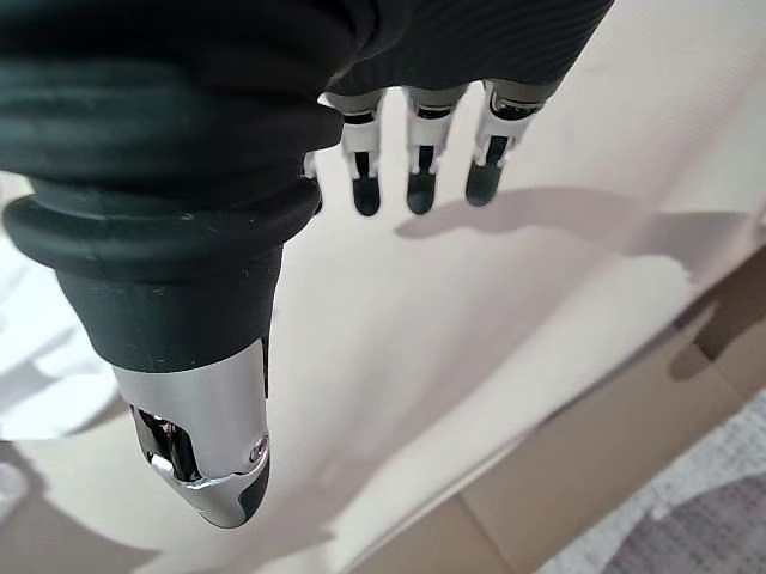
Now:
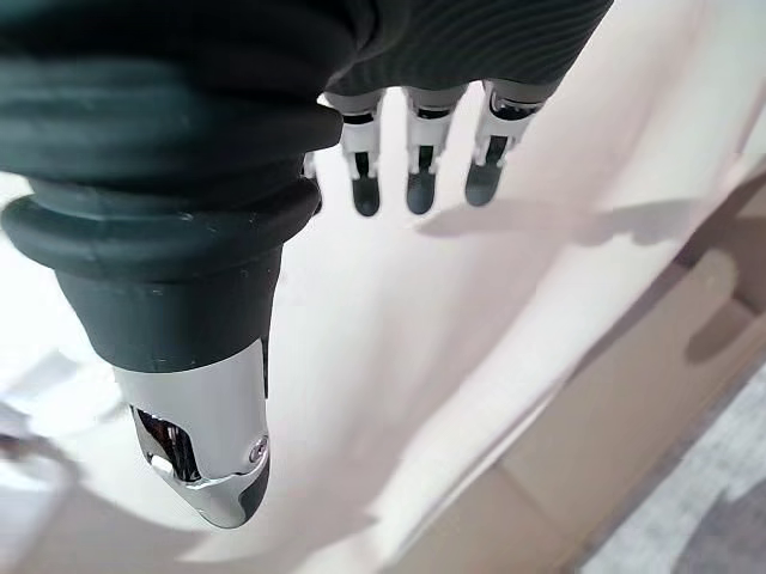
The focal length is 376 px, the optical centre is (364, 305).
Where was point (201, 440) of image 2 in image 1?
on the gripper
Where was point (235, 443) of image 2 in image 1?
on the gripper
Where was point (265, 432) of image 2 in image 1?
on the gripper
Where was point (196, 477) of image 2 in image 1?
on the gripper
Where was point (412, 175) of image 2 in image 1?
on the gripper
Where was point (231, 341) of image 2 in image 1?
on the gripper
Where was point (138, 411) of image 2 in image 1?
on the gripper
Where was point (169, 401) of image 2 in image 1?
on the gripper
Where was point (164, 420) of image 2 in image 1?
on the gripper
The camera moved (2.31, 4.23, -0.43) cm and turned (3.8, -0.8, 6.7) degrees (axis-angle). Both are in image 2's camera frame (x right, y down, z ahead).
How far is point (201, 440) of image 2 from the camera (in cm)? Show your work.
Match in image 1: it moves with the camera, so can't triangulate
Estimated depth ≈ 6.8 cm
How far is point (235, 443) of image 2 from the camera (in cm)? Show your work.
Match in image 1: it moves with the camera, so can't triangulate
Estimated depth ≈ 7.2 cm
